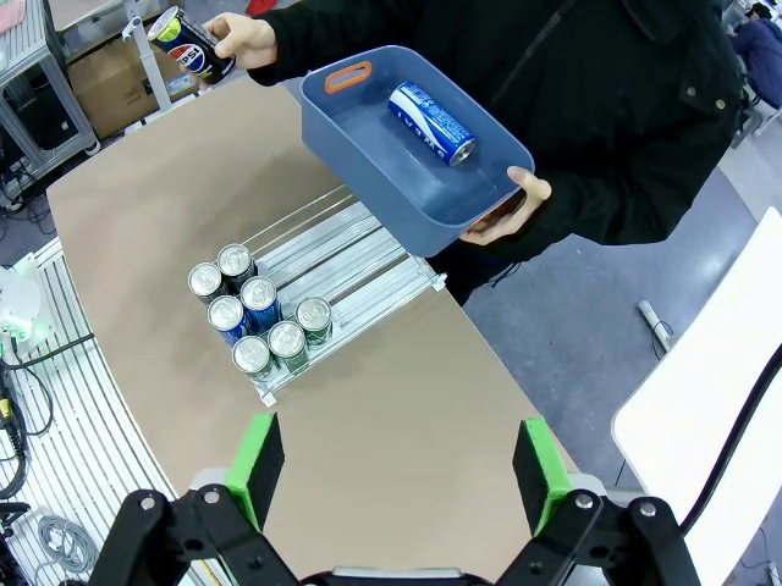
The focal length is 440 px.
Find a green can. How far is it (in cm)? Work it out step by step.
Position in the image: (313, 311)
Edges: (298, 322), (331, 322)
Size in pixels = 331 - 298 = 33 px
True size ≈ 4.6 cm
Distance = focal length × true size / size in pixels = 440 × 4.6 / 33 = 61.3 cm
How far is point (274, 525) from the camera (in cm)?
63.6
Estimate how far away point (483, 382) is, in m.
0.758
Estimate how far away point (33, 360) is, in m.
0.721
